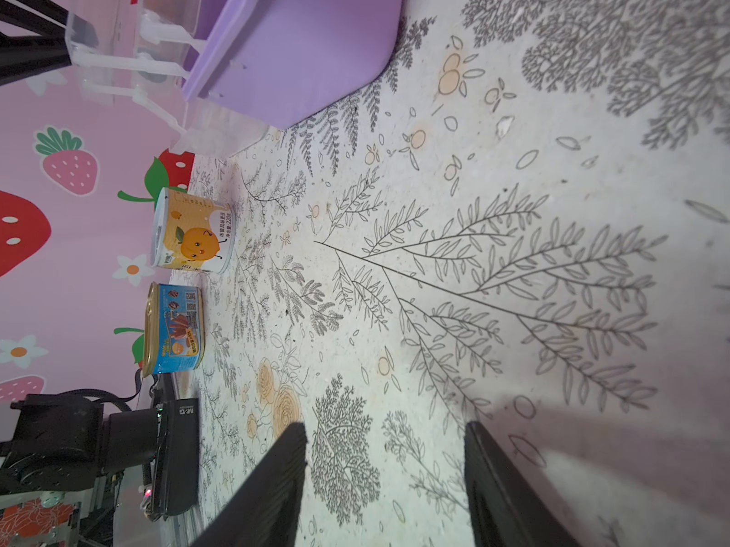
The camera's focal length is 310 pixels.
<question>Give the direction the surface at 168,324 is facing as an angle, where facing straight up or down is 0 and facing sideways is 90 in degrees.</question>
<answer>86°</answer>
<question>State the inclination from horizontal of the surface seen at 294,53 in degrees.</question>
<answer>85°</answer>
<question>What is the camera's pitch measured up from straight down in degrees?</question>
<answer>51°</answer>
